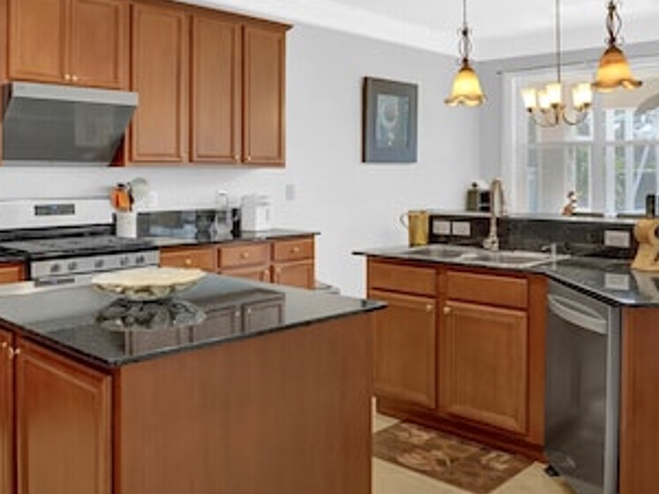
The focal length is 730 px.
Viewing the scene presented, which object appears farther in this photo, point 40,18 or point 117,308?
point 40,18

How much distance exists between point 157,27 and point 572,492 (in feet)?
11.5

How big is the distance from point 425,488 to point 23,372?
174cm

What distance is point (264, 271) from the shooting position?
4.94 meters

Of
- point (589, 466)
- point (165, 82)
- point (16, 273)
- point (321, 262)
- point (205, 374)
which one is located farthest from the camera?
point (321, 262)

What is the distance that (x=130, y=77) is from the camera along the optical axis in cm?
440

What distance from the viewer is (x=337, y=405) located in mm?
2230

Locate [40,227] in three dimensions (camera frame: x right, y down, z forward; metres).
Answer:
(-1.70, -0.12, 4.32)

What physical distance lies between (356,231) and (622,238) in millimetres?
3032

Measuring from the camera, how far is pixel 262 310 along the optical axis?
222cm

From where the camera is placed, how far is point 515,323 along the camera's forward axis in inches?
131

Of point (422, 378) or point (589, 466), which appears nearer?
point (589, 466)

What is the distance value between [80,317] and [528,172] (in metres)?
6.11

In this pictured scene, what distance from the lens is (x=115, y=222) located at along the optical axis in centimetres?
467

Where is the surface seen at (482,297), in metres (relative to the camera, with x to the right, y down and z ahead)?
(0.72, 0.23, 3.43)

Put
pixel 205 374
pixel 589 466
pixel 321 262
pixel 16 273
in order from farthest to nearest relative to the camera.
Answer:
pixel 321 262 > pixel 16 273 > pixel 589 466 > pixel 205 374

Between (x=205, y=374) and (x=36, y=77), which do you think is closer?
(x=205, y=374)

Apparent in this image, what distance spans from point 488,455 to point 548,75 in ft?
15.8

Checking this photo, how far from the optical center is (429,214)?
439 cm

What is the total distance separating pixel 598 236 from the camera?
3.64m

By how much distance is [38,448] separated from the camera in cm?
205

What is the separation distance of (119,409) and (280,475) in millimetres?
570

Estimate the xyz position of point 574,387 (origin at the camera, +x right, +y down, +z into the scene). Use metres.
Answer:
(0.98, 0.56, 2.92)
